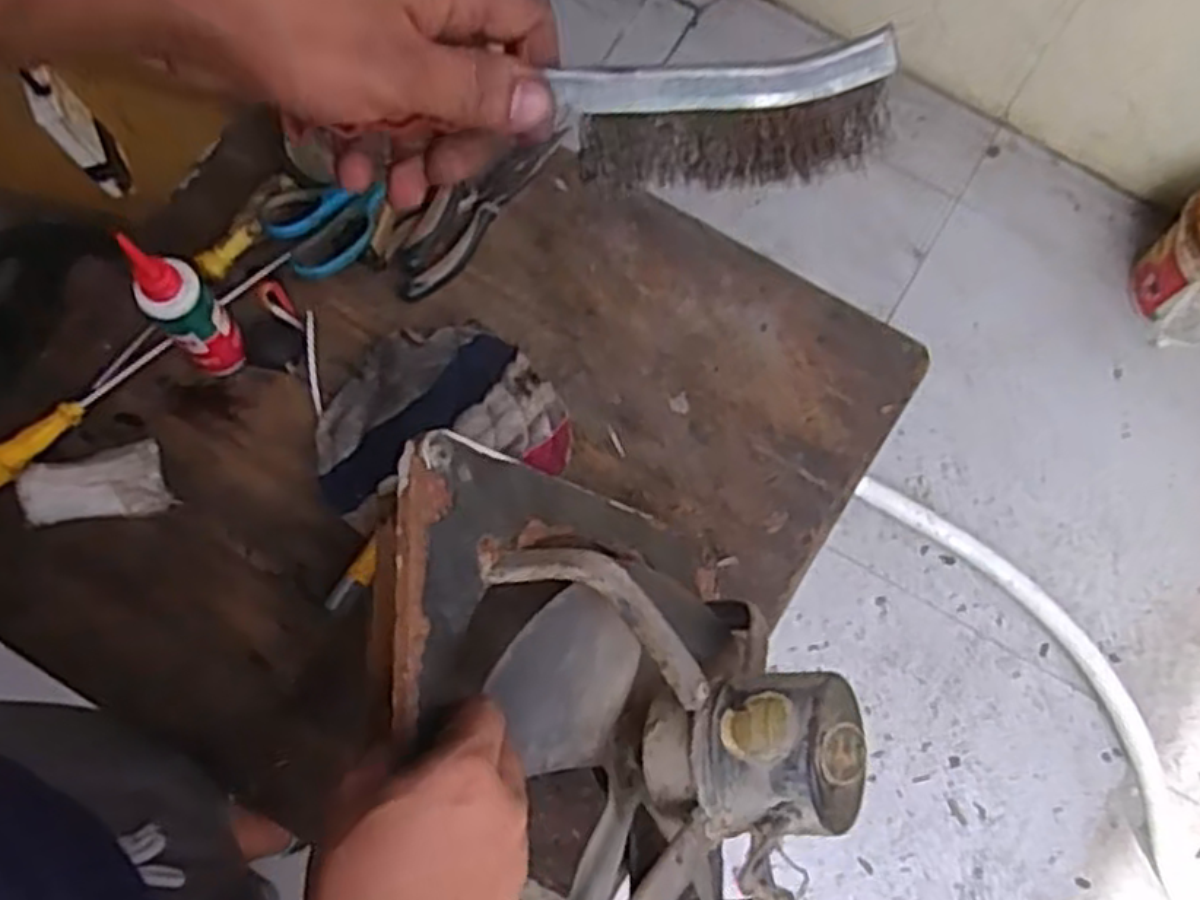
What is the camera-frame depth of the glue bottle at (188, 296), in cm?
69.3
